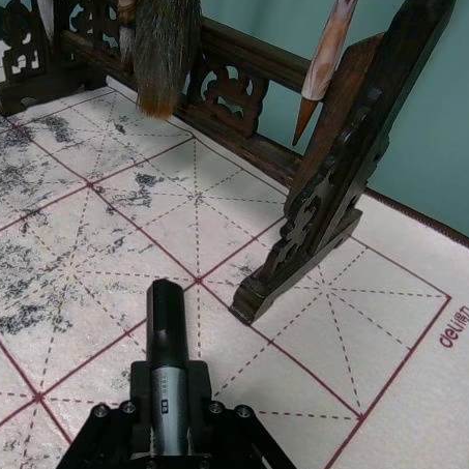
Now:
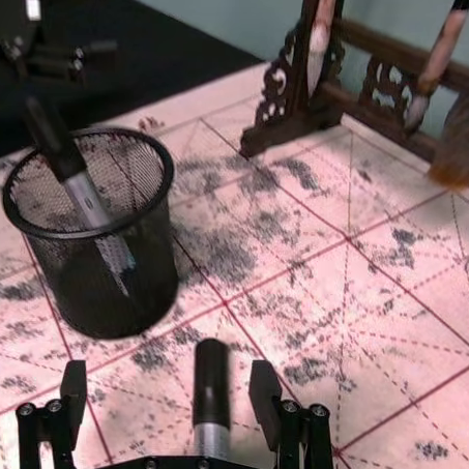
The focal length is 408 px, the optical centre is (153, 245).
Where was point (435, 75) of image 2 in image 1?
[128, 0]
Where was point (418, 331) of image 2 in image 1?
[143, 264]
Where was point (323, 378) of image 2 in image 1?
[39, 323]
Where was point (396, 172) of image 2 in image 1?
[150, 124]
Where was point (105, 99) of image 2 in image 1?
out of view
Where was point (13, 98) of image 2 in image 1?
out of view
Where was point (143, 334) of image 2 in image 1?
out of view
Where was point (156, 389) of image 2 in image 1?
out of view
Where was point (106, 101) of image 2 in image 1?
out of view
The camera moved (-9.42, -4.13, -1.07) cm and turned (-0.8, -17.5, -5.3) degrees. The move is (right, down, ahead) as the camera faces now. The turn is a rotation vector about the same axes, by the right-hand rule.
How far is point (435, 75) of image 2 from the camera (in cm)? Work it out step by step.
Match in image 1: (128, 0)
Lens distortion: small
Corrected for the turn = (128, 0) rotated by (0.8, 17.5, 5.3) degrees = (279, -13)
Parallax in x = 279 - 435 = -156 px
Pixels from centre = 279 - 153 = 126 px
Depth = (focal length * move right - pixels from centre * move ahead) / parallax = (408 * (-9.42) - 126 * (-1.07)) / (-156) = (-3843.36 - (-134.82)) / (-156) = -3708.54 / (-156) = 23.8 cm
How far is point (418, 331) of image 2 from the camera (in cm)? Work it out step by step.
Match in image 1: (143, 264)
Lens distortion: small
Corrected for the turn = (143, 264) rotated by (0.8, 17.5, 5.3) degrees = (269, 264)
Parallax in x = 269 - 418 = -149 px
Pixels from centre = 269 - 153 = 116 px
Depth = (focal length * move right - pixels from centre * move ahead) / parallax = (408 * (-9.42) - 116 * (-1.07)) / (-149) = (-3843.36 - (-124.12)) / (-149) = -3719.24 / (-149) = 25.0 cm
